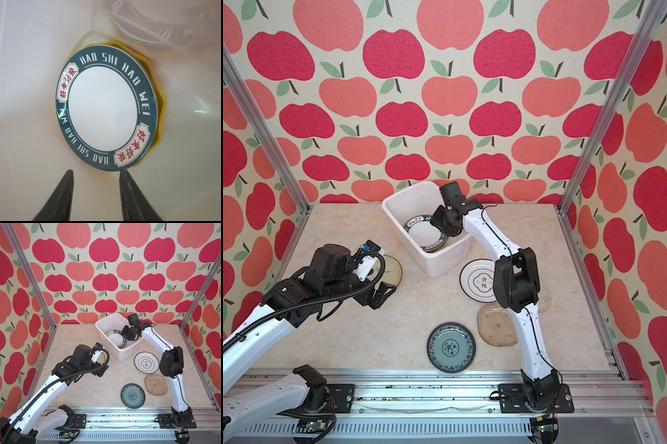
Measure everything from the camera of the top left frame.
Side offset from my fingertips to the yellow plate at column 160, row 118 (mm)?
84 mm to the right
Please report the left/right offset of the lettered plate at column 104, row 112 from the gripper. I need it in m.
0.016 m to the right
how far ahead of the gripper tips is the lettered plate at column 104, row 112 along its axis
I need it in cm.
Approx. 11.9 cm
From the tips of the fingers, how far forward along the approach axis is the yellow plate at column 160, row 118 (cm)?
Approx. 7.1 cm
